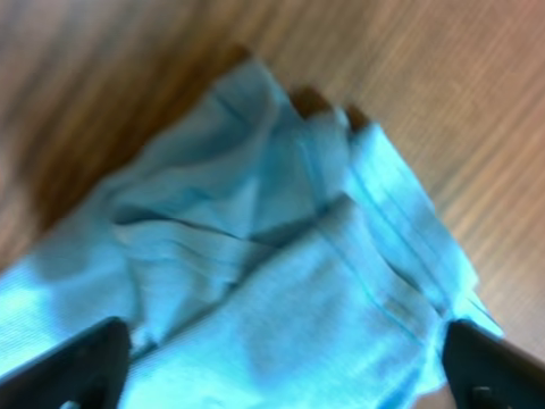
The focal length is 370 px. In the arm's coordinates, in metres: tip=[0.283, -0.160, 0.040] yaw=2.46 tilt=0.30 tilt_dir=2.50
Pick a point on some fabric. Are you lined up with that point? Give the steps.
Fabric: at (268, 251)
Spot straight below the gripper: (254, 261)
Gap right in the image ≈ 0.006 m
Gap up in the image ≈ 0.002 m
Image right, in the arm's axes = (cos(yaw), sin(yaw)) = (cos(2.46), sin(2.46)) = (-0.777, 0.630)
Image up, in the arm's axes = (-sin(yaw), cos(yaw)) = (-0.630, -0.777)
Move = gap right * image right + gap up * image up = 0.006 * (-0.777, 0.630) + 0.002 * (-0.630, -0.777) = (-0.006, 0.002) m
Goal = tip + move = (0.283, -0.160) + (-0.006, 0.002) = (0.277, -0.158) m
Length of the move = sqrt((-0.006)^2 + 0.002^2) = 0.006 m
Lined up (within 0.02 m)? 0.006 < 0.02, so yes
